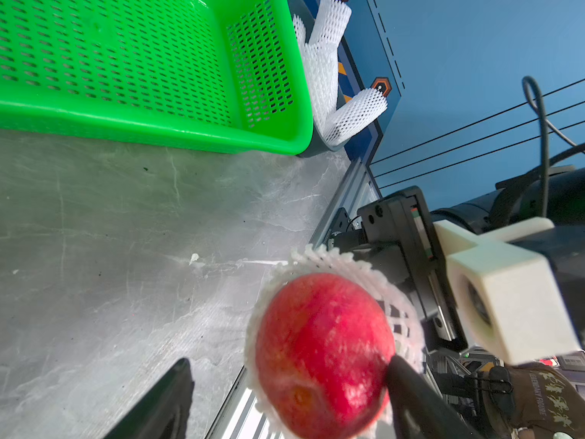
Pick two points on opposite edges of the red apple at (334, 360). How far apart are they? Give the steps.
Real size ≈ 4.8 cm
Edge pixels: (256, 350), (386, 367)
Size in pixels = sqrt((386 - 256)^2 + (367 - 350)^2) = 131 px
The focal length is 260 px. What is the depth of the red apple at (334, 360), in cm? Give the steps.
Distance from the camera = focal length * real size / size in pixels = 260 * 4.8 / 131 = 9.5 cm
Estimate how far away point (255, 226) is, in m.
0.34
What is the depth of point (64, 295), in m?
0.18
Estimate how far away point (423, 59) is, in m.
0.52
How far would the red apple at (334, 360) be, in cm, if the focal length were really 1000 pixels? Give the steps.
Distance from the camera = focal length * real size / size in pixels = 1000 * 4.8 / 131 = 36.6 cm
